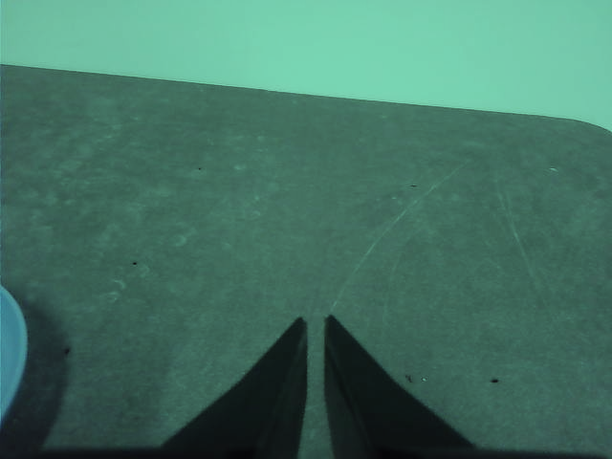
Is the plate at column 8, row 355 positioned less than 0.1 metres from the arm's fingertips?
No
